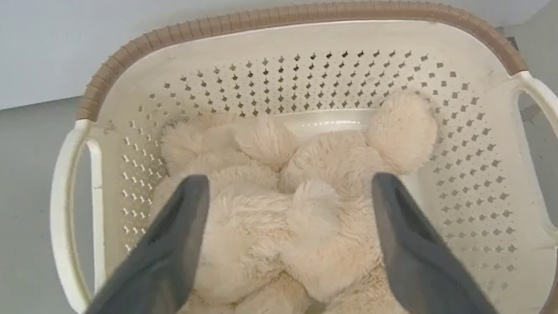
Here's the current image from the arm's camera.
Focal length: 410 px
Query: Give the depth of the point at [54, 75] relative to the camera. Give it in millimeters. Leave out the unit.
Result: 342
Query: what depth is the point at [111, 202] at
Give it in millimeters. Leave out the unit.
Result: 274
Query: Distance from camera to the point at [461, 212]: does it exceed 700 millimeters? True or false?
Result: false
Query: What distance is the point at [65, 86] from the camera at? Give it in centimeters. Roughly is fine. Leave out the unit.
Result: 36
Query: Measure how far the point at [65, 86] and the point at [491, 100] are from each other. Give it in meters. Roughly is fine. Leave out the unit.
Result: 0.35
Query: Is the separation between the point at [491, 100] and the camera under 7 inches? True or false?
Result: false
